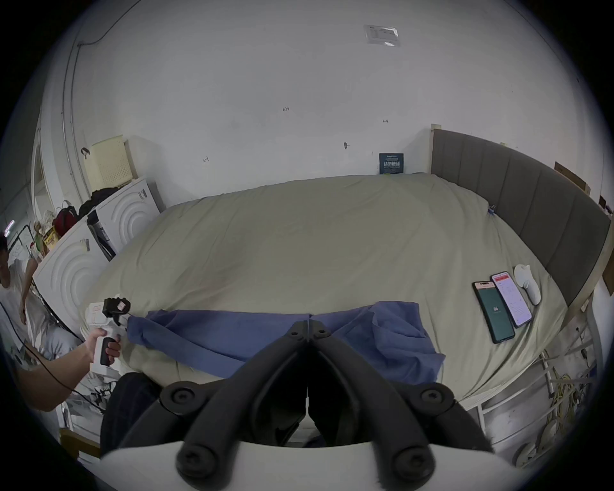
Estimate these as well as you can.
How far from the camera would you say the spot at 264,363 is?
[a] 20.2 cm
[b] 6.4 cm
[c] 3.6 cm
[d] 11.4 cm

b

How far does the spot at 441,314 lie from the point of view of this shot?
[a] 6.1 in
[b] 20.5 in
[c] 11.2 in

c

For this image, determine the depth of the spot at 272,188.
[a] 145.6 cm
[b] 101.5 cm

b

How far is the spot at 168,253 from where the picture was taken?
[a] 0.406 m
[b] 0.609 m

b

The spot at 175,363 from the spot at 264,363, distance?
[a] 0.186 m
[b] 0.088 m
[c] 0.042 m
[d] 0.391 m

d

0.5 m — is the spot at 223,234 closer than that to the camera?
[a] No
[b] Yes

a

